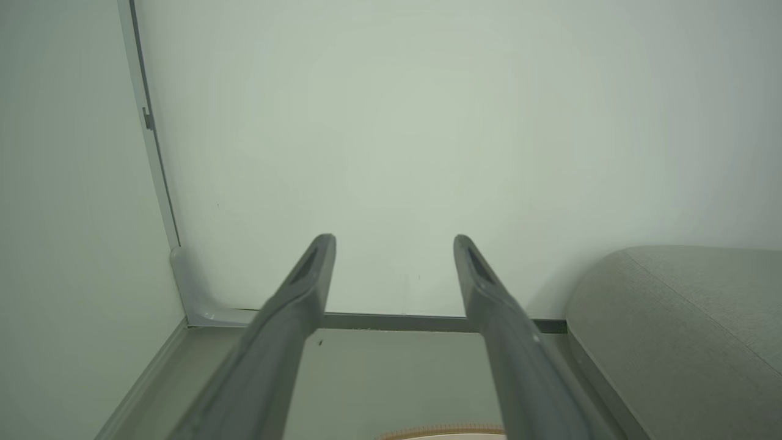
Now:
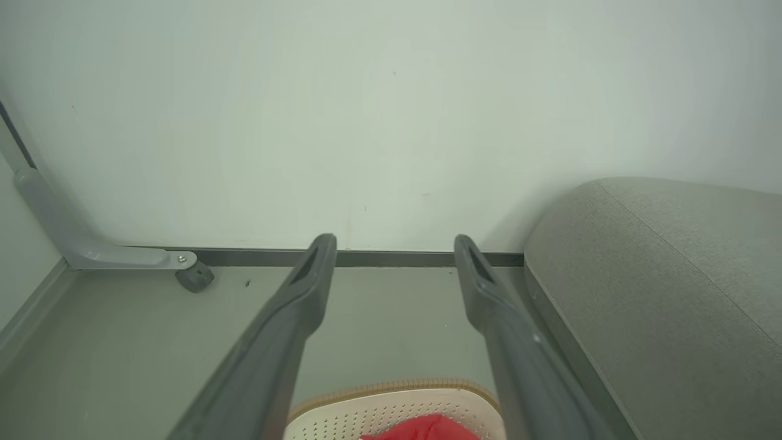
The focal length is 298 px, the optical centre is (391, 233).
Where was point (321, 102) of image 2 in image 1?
[389, 199]
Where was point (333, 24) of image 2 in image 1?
[400, 149]
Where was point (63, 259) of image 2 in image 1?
[185, 318]
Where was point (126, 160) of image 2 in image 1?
[246, 243]
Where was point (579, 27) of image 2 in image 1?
[583, 136]
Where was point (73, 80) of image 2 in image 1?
[223, 189]
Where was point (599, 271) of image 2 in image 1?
[634, 331]
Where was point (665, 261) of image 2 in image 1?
[689, 318]
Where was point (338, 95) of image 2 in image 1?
[402, 194]
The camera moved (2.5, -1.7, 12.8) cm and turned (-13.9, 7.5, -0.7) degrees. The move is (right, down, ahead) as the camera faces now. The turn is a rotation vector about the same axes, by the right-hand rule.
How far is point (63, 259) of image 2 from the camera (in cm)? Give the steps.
In image 1: (185, 318)
Lens distortion: too large to triangulate
Depth ≈ 49.3 cm
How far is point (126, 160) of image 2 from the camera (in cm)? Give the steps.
In image 1: (246, 243)
Lens distortion: too large to triangulate
Depth ≈ 45.4 cm
